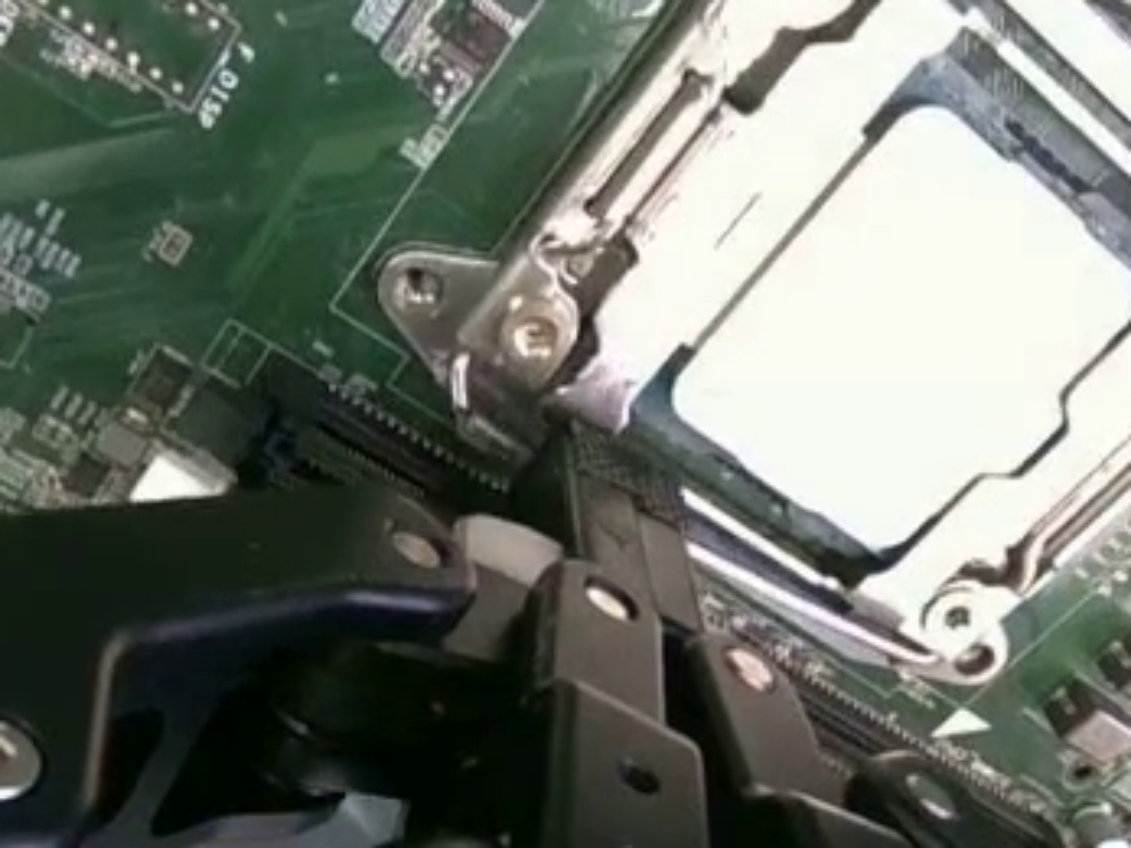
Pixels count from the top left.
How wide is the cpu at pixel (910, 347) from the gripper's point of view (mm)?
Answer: Close to 44mm.
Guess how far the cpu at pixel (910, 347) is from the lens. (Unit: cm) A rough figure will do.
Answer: Close to 15cm.
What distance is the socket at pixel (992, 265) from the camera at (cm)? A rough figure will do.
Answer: It's roughly 14cm from the lens.
